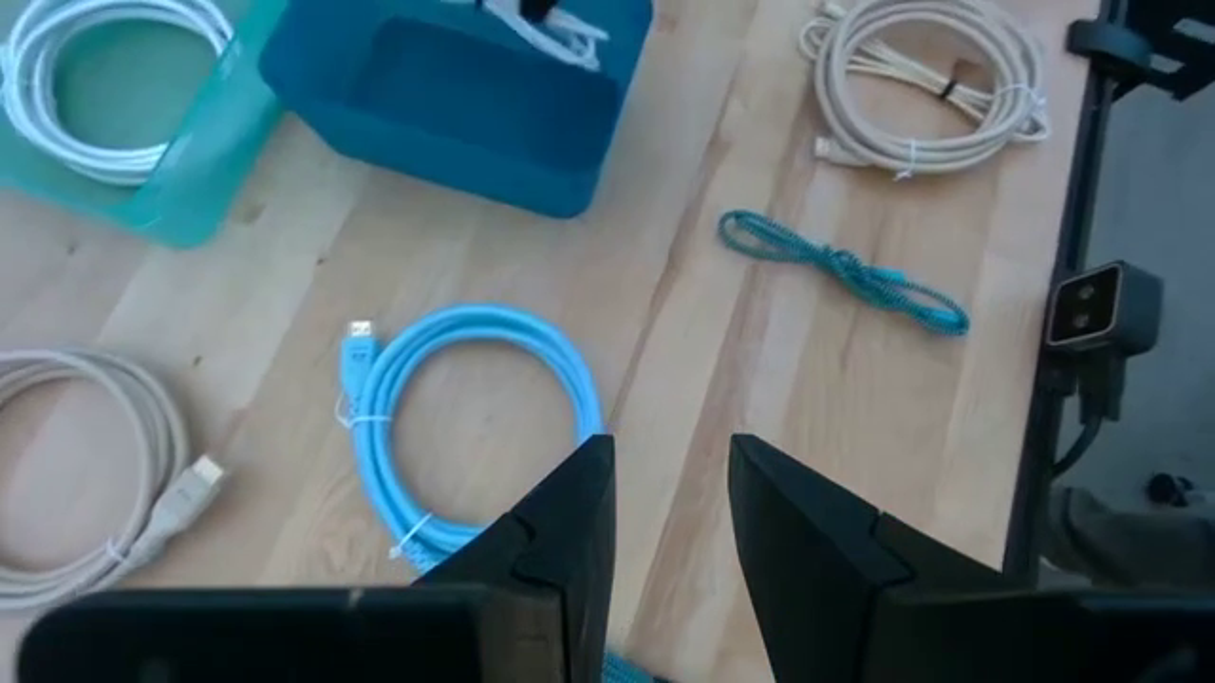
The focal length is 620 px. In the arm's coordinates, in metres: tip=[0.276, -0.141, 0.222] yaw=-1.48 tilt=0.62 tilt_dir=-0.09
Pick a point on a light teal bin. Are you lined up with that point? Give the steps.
Light teal bin: pixel (145, 88)
Going straight down, the gripper lands at: (576, 494)
Gap right in the picture ≈ -0.269 m
Gap up in the picture ≈ 0.241 m
Picture right, in the arm's axes = (cos(yaw), sin(yaw)) = (cos(-1.48), sin(-1.48)) = (0.091, -0.996)
Picture up, in the arm's axes = (-sin(yaw), cos(yaw)) = (0.996, 0.091)
Move = gap right × picture right + gap up × picture up = -0.269 × (0.091, -0.996) + 0.241 × (0.996, 0.091) = (0.216, 0.290) m
Target = tip + move = (0.276, -0.141) + (0.216, 0.290) = (0.492, 0.149) m
Length of the move = √(0.216² + 0.290²) = 0.362 m
Lined up (within 0.02 m)? 0.362 ≥ 0.02, so no
